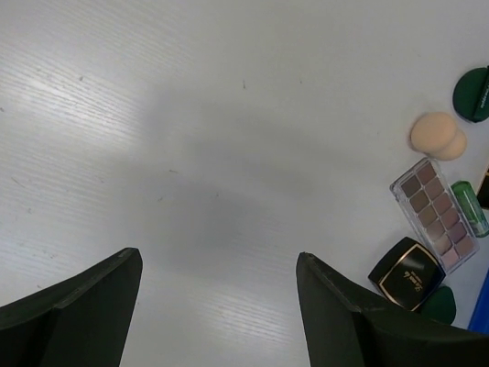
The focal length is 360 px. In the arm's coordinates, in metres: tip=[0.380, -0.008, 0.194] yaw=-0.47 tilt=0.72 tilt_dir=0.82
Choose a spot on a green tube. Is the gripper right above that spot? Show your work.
Green tube: at (463, 192)
Where the gripper would land: (177, 197)
Error right in the picture ≈ 0.294 m
Error up in the picture ≈ -0.001 m
Picture right, in the arm's axes = (cos(yaw), sin(yaw)) = (cos(-0.47), sin(-0.47)) = (0.892, -0.453)
Picture up, in the arm's axes = (-sin(yaw), cos(yaw)) = (0.453, 0.892)
Move = error right * picture right + error up * picture up = 0.294 * (0.892, -0.453) + (-0.001) * (0.453, 0.892) = (0.262, -0.134) m
New position = tip + move = (0.380, -0.008) + (0.262, -0.134) = (0.642, -0.142) m
Length of the move = sqrt(0.262^2 + (-0.134)^2) = 0.294 m
Lined up (within 0.02 m)? 0.294 >= 0.02, so no
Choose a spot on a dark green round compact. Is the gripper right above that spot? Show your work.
Dark green round compact: at (475, 95)
Where the gripper would land: (177, 197)
Error right in the picture ≈ 0.295 m
Error up in the picture ≈ 0.096 m
Picture right, in the arm's axes = (cos(yaw), sin(yaw)) = (cos(-0.47), sin(-0.47)) = (0.892, -0.453)
Picture up, in the arm's axes = (-sin(yaw), cos(yaw)) = (0.453, 0.892)
Move = error right * picture right + error up * picture up = 0.295 * (0.892, -0.453) + 0.096 * (0.453, 0.892) = (0.307, -0.048) m
New position = tip + move = (0.380, -0.008) + (0.307, -0.048) = (0.687, -0.056) m
Length of the move = sqrt(0.307^2 + (-0.048)^2) = 0.311 m
Lined up (within 0.02 m)? 0.311 >= 0.02, so no
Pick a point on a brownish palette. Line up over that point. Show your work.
Brownish palette: at (425, 196)
Where the gripper would land: (177, 197)
Error right in the picture ≈ 0.255 m
Error up in the picture ≈ -0.006 m
Picture right, in the arm's axes = (cos(yaw), sin(yaw)) = (cos(-0.47), sin(-0.47)) = (0.892, -0.453)
Picture up, in the arm's axes = (-sin(yaw), cos(yaw)) = (0.453, 0.892)
Move = error right * picture right + error up * picture up = 0.255 * (0.892, -0.453) + (-0.006) * (0.453, 0.892) = (0.225, -0.121) m
New position = tip + move = (0.380, -0.008) + (0.225, -0.121) = (0.605, -0.129) m
Length of the move = sqrt(0.225^2 + (-0.121)^2) = 0.255 m
Lined up before the move (within 0.02 m)? 0.255 >= 0.02, so no
